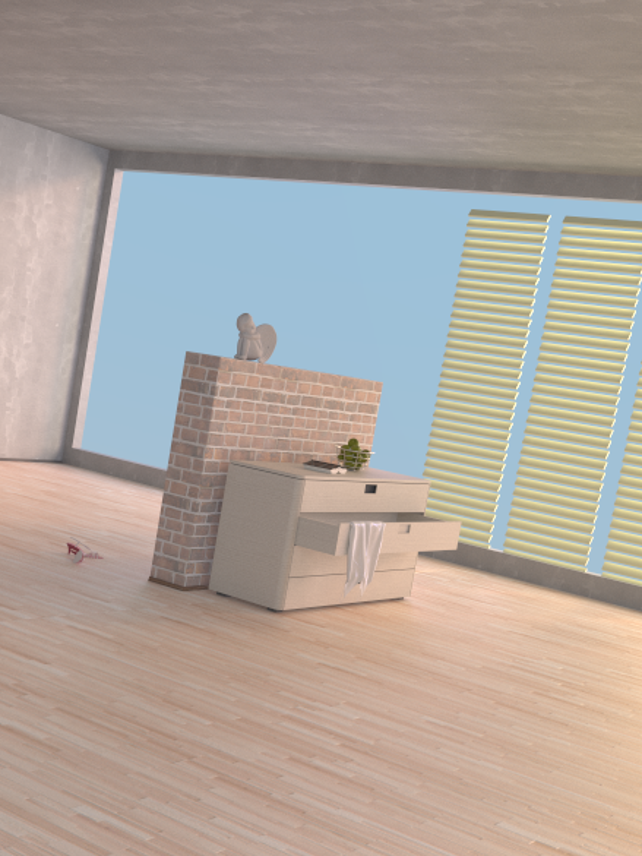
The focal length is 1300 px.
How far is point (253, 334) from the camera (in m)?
5.960
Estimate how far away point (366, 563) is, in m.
5.636
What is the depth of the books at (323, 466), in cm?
602.4
